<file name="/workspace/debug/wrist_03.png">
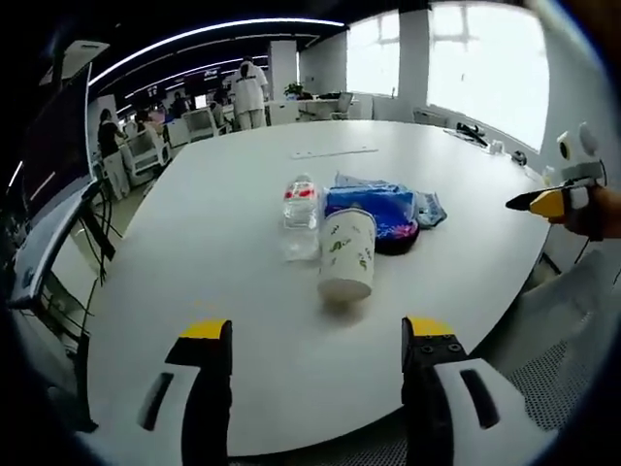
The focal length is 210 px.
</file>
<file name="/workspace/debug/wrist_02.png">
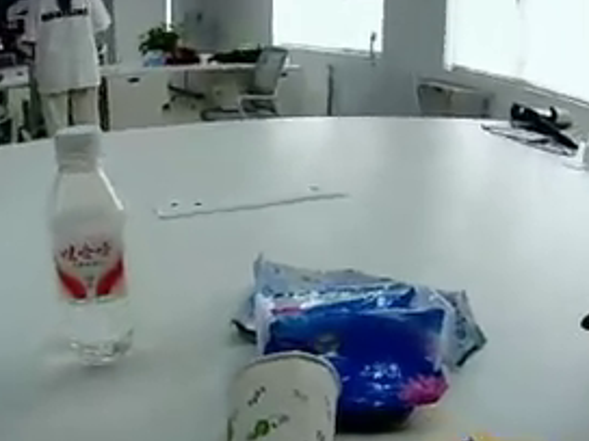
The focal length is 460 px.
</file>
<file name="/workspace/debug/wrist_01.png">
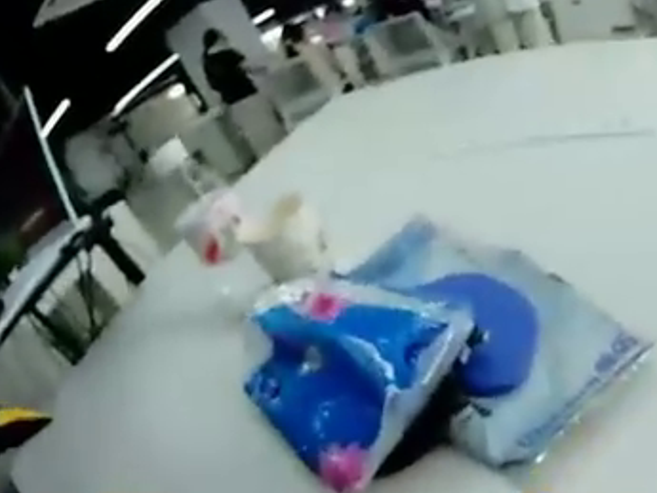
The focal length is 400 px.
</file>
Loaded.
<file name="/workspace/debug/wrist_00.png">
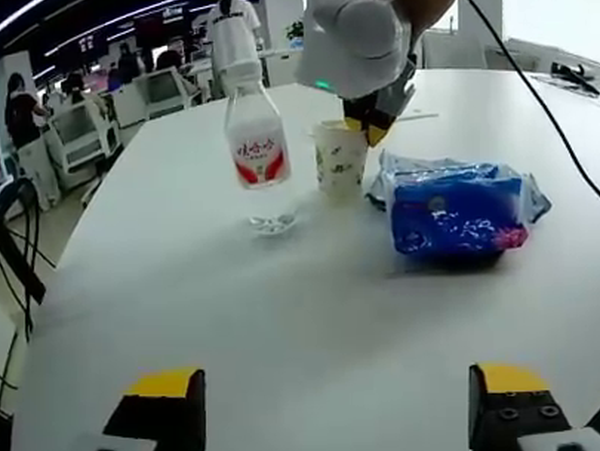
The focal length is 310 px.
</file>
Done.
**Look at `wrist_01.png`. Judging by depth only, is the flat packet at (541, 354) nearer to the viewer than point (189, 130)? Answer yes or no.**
yes

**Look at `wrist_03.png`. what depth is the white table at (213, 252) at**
10.7 in

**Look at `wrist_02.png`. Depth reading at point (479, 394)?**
12.7 in

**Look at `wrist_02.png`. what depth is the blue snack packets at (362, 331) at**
12.4 in

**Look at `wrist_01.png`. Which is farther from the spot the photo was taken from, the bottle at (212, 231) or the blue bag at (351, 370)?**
the bottle

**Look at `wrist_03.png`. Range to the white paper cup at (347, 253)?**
7.5 in

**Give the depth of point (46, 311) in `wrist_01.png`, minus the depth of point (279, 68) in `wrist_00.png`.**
-63.2 in

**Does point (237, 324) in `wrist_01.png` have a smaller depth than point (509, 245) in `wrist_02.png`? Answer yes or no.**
yes

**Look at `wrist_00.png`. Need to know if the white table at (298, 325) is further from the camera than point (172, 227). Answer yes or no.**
no

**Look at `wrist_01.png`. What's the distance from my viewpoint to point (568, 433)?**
6.2 in

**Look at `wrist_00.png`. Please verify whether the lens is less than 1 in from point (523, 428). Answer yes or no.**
no

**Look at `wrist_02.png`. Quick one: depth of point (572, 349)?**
15.0 in

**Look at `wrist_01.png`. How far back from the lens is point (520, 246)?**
11.3 in

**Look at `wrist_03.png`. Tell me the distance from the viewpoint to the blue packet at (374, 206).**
11.2 in

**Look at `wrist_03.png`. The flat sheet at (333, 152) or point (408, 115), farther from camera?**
point (408, 115)

